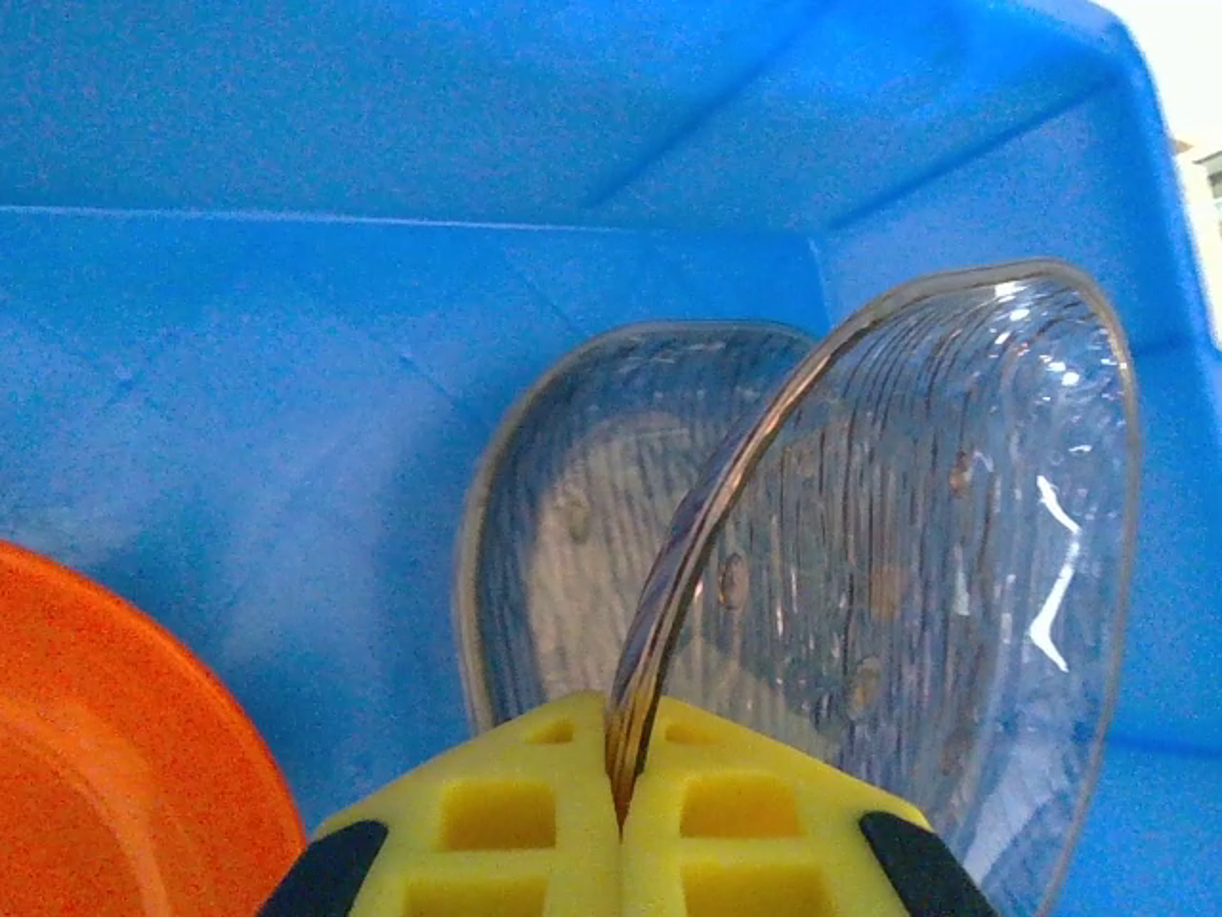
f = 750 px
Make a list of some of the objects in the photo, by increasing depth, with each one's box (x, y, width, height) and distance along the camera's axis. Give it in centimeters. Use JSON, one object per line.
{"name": "orange bowl", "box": [0, 543, 304, 374], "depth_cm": 10.9}
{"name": "blue plastic bin", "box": [0, 0, 1222, 915], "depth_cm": 14.3}

